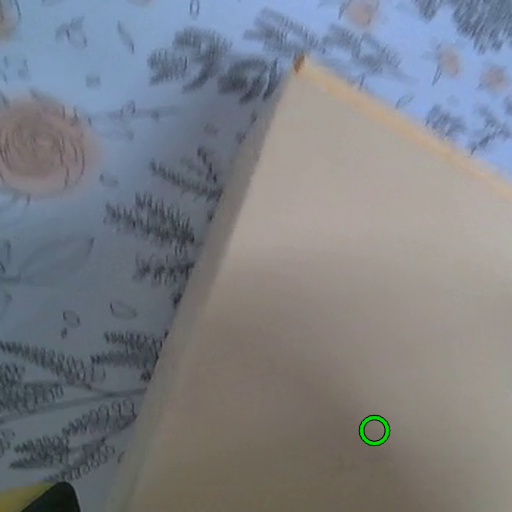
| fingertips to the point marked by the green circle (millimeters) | 40 |
